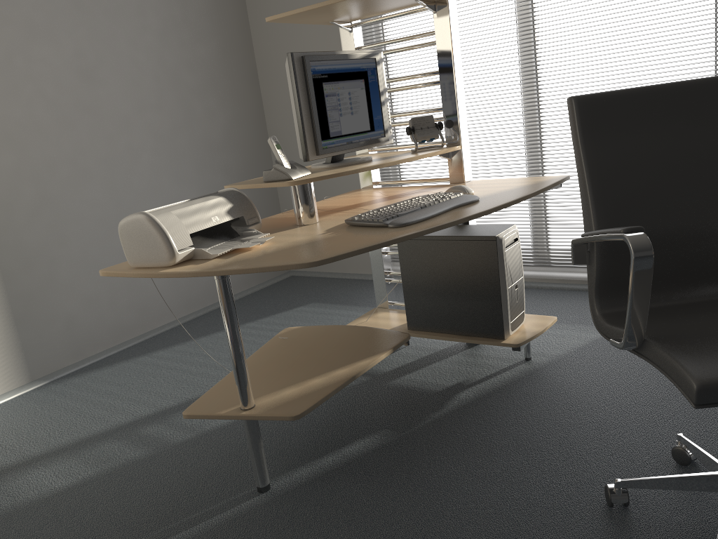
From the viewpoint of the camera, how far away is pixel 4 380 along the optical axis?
293 centimetres

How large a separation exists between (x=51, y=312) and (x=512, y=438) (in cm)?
233

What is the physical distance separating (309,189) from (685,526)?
1.44 metres

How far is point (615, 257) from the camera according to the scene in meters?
1.55

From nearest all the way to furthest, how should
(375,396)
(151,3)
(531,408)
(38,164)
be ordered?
(531,408), (375,396), (38,164), (151,3)

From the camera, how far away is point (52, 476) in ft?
7.13

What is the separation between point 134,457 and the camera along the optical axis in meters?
2.22

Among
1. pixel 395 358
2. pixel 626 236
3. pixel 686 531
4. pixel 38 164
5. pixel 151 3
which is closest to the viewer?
pixel 626 236

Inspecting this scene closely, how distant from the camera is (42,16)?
3020 millimetres

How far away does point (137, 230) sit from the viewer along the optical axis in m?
1.75

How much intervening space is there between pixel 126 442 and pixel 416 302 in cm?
127

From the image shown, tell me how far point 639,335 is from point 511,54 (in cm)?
235

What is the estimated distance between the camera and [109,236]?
3.35m

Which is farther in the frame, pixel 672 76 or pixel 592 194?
pixel 672 76

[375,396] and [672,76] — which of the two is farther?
[672,76]

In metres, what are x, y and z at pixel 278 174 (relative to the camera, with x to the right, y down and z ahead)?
(-0.27, -0.32, 2.11)

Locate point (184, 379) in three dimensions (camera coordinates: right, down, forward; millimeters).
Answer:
(-809, 508, 2877)

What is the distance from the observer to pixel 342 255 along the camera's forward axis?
5.32 ft

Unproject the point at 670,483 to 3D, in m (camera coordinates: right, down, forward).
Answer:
(0.78, 0.54, 1.55)

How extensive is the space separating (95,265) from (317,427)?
67.8 inches

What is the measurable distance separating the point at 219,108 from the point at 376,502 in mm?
2900

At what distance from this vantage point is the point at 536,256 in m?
3.50

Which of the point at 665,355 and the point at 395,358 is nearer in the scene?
the point at 665,355
